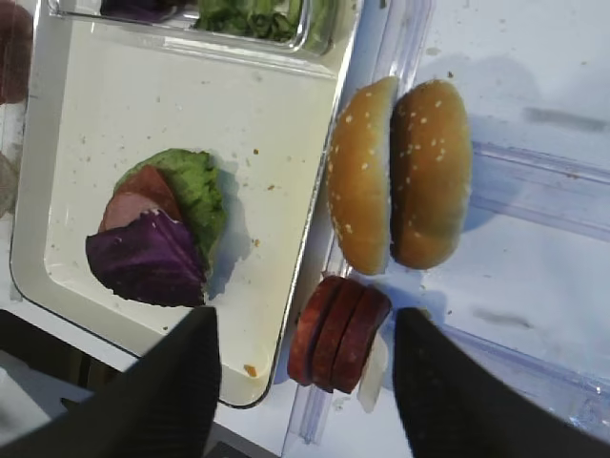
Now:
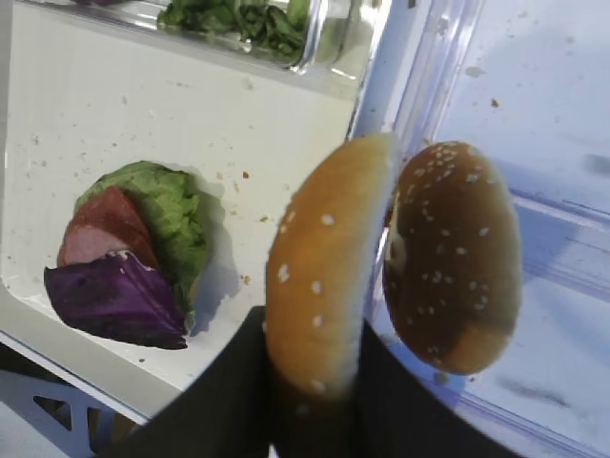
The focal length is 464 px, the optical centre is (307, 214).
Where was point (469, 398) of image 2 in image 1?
[449, 329]
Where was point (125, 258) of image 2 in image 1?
[157, 213]
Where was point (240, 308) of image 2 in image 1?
[251, 269]
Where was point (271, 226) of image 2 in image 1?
[277, 193]
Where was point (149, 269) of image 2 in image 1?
[176, 222]
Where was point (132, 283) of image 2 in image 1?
[161, 235]
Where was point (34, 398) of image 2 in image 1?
[61, 399]
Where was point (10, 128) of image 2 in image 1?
[61, 132]
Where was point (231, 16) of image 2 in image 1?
[244, 23]
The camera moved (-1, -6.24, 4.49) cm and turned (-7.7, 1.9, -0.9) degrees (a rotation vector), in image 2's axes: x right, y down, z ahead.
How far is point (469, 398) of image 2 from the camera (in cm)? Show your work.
Match in image 1: (449, 329)
Lens distortion: small
Without the rotation = (449, 329) rotated by (7.7, -1.9, 0.9) degrees = (428, 266)
Parallax in y = 266 - 398 = -132 px
Pixels from centre = 266 - 214 = 52 px
Depth = (focal length * move down - pixels from centre * move ahead) / parallax = (464 * (-6.24) - 52 * 4.49) / (-132) = (-2895.36 - 233.48) / (-132) = -3128.84 / (-132) = 23.7 cm
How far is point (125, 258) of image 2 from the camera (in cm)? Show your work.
Match in image 1: (157, 213)
Lens distortion: small
Without the rotation = (157, 213) rotated by (7.7, -1.9, 0.9) degrees = (139, 147)
Parallax in y = 147 - 258 = -111 px
Pixels from centre = 147 - 214 = -67 px
Depth = (focal length * move down - pixels from centre * move ahead) / parallax = (464 * (-6.24) - (-67) * 4.49) / (-111) = (-2895.36 - (-300.83)) / (-111) = -2594.53 / (-111) = 23.4 cm
